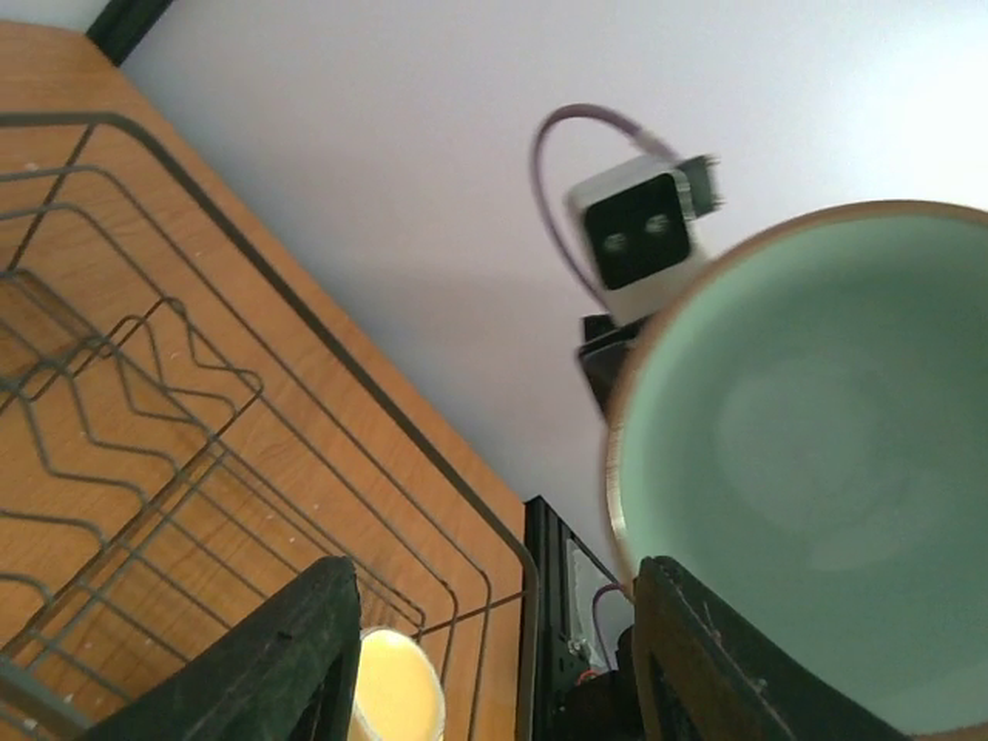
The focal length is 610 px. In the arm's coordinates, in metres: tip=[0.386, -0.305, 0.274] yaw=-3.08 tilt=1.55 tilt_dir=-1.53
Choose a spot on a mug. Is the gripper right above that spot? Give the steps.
Mug: at (797, 416)
Where the gripper would land: below the image
Gap right in the image ≈ 0.060 m
Gap up in the image ≈ 0.070 m
Image right, in the arm's axes = (cos(yaw), sin(yaw)) = (cos(-3.08), sin(-3.08)) = (-0.998, -0.062)
Image up, in the arm's axes = (-sin(yaw), cos(yaw)) = (0.062, -0.998)
Move = gap right · image right + gap up · image up = 0.060 · (-0.998, -0.062) + 0.070 · (0.062, -0.998) = (-0.056, -0.074) m
Goal = tip + move = (0.386, -0.305) + (-0.056, -0.074) = (0.330, -0.379) m
Distance to move = √((-0.056)² + (-0.074)²) = 0.093 m
Lined up (within 0.02 m)? 0.093 ≥ 0.02, so no
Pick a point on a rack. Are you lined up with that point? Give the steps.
Rack: at (182, 466)
Where the gripper would land: below the image
Gap right in the image ≈ -0.018 m
Gap up in the image ≈ 0.245 m
Image right, in the arm's axes = (cos(yaw), sin(yaw)) = (cos(-3.08), sin(-3.08)) = (-0.998, -0.062)
Image up, in the arm's axes = (-sin(yaw), cos(yaw)) = (0.062, -0.998)
Move = gap right · image right + gap up · image up = -0.018 · (-0.998, -0.062) + 0.245 · (0.062, -0.998) = (0.033, -0.243) m
Goal = tip + move = (0.386, -0.305) + (0.033, -0.243) = (0.419, -0.548) m
Distance to move = √(0.033² + (-0.243)²) = 0.245 m
Lined up (within 0.02 m)? 0.245 ≥ 0.02, so no
